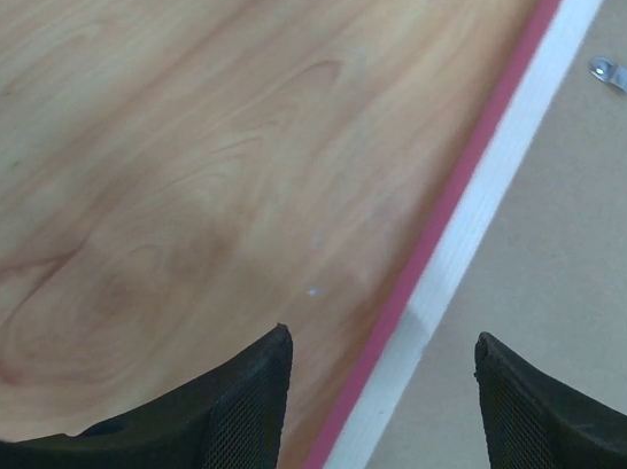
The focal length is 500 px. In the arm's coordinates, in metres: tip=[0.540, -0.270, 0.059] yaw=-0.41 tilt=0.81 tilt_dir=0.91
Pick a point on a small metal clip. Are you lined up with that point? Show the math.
Small metal clip: pixel (616, 75)
Spot straight below the gripper: (356, 312)
Offset right in the image ≈ 0.101 m
Offset up in the image ≈ 0.093 m
Image right, in the arm's axes = (cos(yaw), sin(yaw)) = (cos(-0.41), sin(-0.41)) = (0.917, -0.399)
Image up, in the arm's axes = (-sin(yaw), cos(yaw)) = (0.399, 0.917)
Move = offset right · image right + offset up · image up = 0.101 · (0.917, -0.399) + 0.093 · (0.399, 0.917) = (0.130, 0.045) m
Goal = tip + move = (0.540, -0.270) + (0.130, 0.045) = (0.670, -0.225) m
Distance to move = √(0.130² + 0.045²) = 0.138 m
Lined up (within 0.02 m)? 0.138 ≥ 0.02, so no
